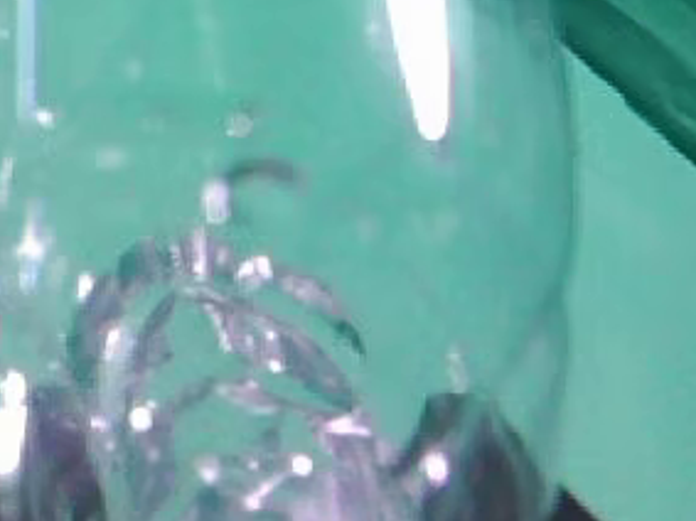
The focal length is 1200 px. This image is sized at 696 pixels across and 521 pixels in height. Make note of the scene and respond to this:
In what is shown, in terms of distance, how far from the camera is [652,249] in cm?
43.4

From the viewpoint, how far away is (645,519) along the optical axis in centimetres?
38.3

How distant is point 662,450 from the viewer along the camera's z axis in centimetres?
39.7

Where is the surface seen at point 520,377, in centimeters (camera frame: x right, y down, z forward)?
(5.3, 3.5, 38.6)

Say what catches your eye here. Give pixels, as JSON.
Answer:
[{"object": "bottle", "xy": [183, 232]}]

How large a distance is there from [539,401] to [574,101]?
123 millimetres

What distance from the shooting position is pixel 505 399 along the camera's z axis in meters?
0.381

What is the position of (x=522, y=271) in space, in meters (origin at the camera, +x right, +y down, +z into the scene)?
(0.057, 0.003, 0.402)

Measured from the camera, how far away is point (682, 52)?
464mm

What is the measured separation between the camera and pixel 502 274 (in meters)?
0.398

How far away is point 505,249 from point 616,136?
0.263ft

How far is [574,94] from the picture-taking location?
1.482 feet

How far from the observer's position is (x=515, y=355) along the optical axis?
38.8cm
